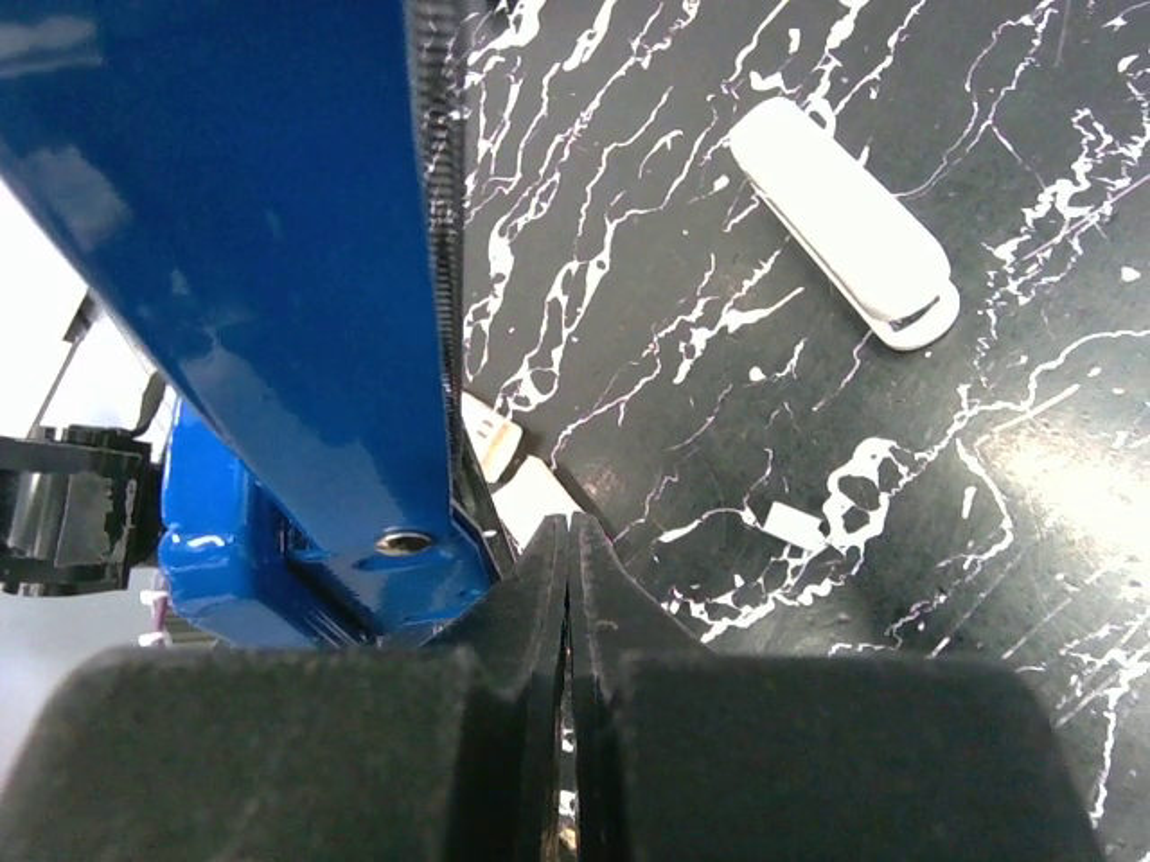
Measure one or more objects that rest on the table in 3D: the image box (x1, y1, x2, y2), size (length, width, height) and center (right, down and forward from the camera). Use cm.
1. white plastic adapter: [730, 97, 960, 352], [10.0, 3.0, 4.9], [9.6, -7.6, 25.7] cm

